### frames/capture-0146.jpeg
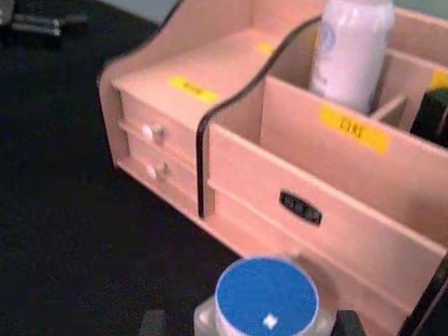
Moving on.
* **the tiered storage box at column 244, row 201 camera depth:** 287 mm
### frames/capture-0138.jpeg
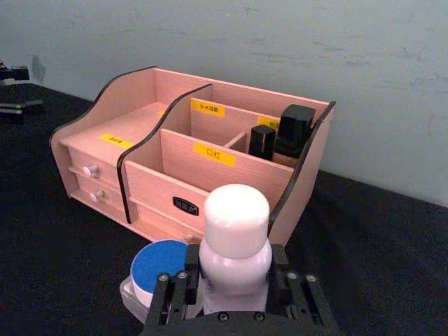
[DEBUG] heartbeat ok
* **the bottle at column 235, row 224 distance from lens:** 127 mm
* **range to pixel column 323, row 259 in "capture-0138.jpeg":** 296 mm
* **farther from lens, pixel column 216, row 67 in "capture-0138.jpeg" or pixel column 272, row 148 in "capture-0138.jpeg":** Pixel column 216, row 67 in "capture-0138.jpeg"
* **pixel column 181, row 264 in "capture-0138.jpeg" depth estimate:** 219 mm
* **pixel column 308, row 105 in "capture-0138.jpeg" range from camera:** 326 mm
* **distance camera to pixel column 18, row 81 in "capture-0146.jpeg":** 513 mm
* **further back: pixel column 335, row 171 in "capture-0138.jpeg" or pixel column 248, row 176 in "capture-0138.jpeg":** Pixel column 335, row 171 in "capture-0138.jpeg"
